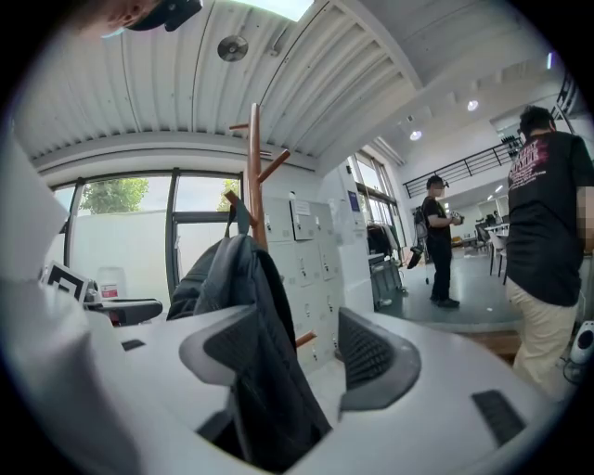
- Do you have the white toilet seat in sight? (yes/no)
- no
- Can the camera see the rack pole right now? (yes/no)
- yes
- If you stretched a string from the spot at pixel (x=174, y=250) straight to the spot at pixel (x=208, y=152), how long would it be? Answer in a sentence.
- It comes to 123 cm.
